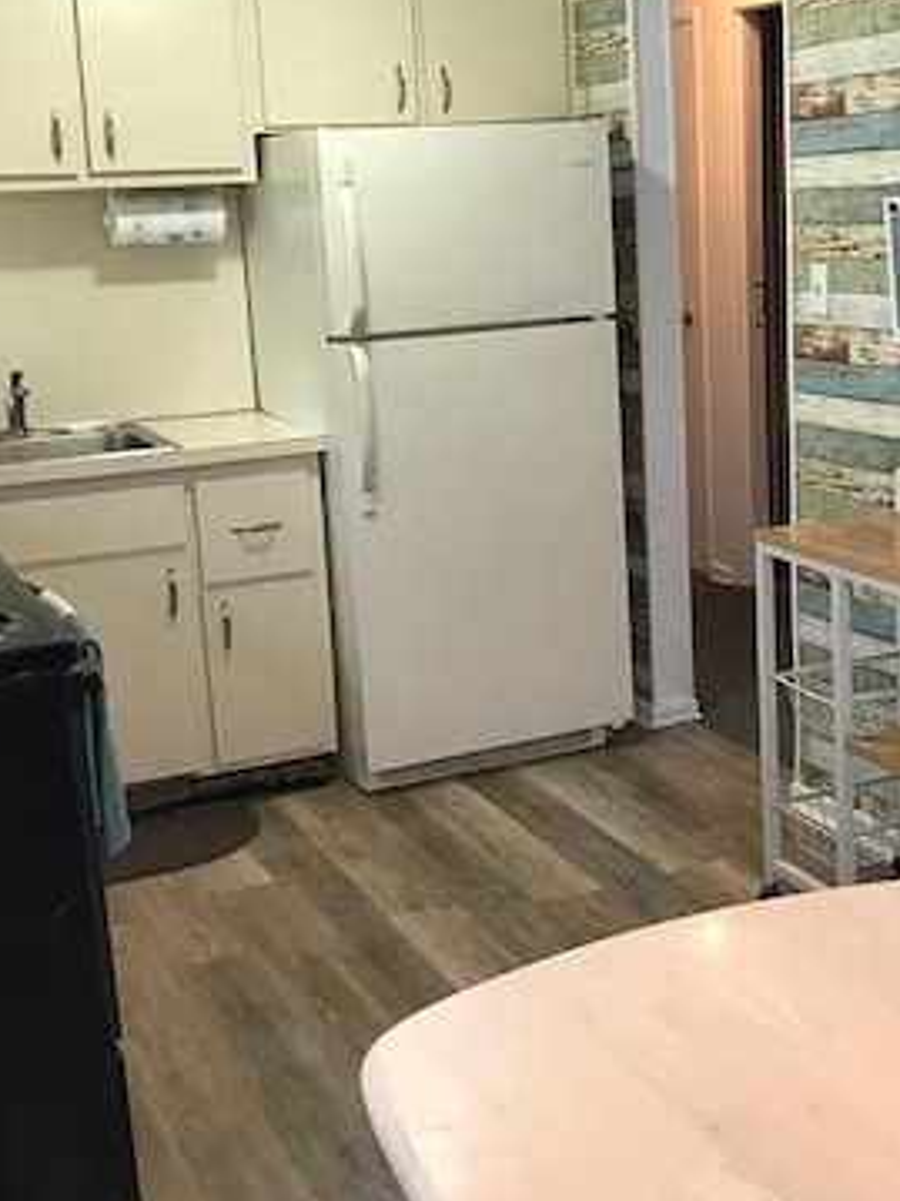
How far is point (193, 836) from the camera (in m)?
4.12
